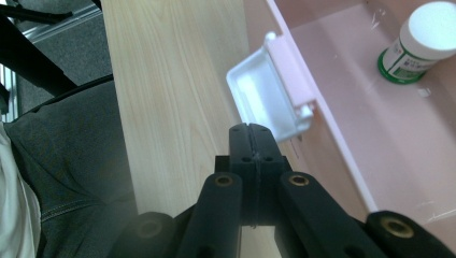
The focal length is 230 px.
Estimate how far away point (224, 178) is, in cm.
7.5
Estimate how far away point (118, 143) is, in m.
0.329
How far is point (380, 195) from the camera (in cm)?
18.9
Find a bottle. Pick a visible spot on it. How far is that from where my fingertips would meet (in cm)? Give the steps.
Where the fingertips would meet: at (246, 142), depth ≈ 11.2 cm
Bottle: at (418, 44), depth ≈ 16.4 cm
Ahead = object depth − fingertip depth = 16.4 − 11.2 = 5.2 cm
Right of the fingertips ≈ 12.6 cm
Down from the fingertips ≈ -6.6 cm
Straight-line distance = √(ahead² + right² + down²) = √(5.2² + 12.6² + (-6.6)²) = 15.1 cm
